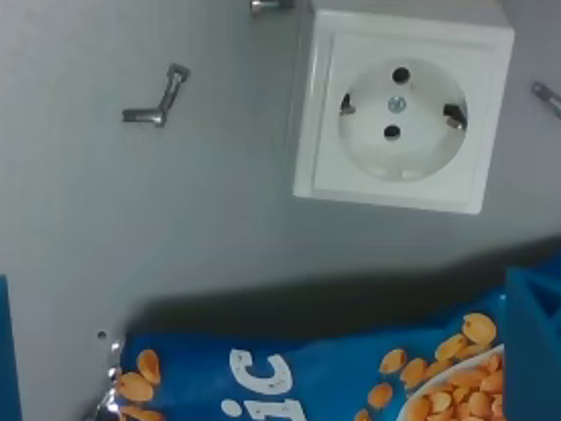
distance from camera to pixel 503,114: 14.4 in.
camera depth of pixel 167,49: 14.0 in.
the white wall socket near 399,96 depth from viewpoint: 13.3 in.
